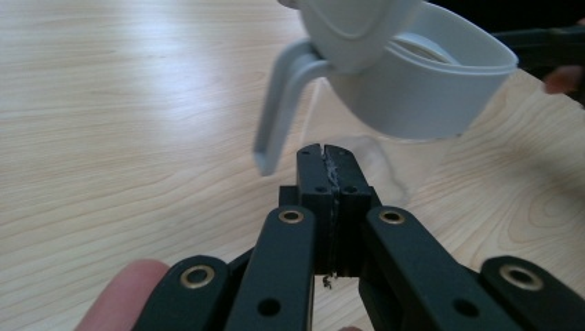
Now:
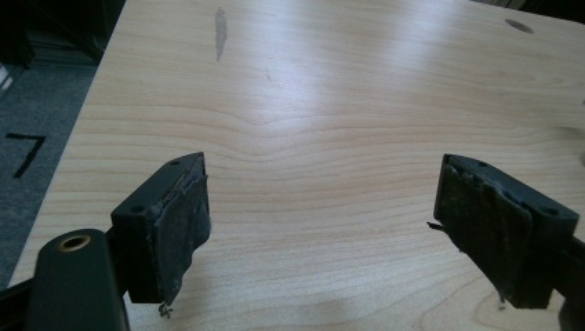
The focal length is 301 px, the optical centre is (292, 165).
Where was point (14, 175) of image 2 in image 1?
out of view
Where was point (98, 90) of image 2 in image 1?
out of view
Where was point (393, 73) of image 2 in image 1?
out of view
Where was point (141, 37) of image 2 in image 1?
out of view
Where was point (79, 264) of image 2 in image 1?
on the gripper
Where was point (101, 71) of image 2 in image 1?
out of view
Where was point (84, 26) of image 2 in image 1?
out of view
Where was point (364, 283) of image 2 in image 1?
out of view
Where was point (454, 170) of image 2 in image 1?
on the gripper
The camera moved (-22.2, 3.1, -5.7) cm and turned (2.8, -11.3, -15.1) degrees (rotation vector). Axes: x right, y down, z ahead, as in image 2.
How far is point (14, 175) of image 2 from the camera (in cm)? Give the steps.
Same point in image 1: out of view, so can't triangulate
Depth by eye ≈ 85.6 cm
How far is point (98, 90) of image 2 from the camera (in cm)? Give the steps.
Same point in image 1: out of view, so can't triangulate
Depth by eye ≈ 16.5 cm
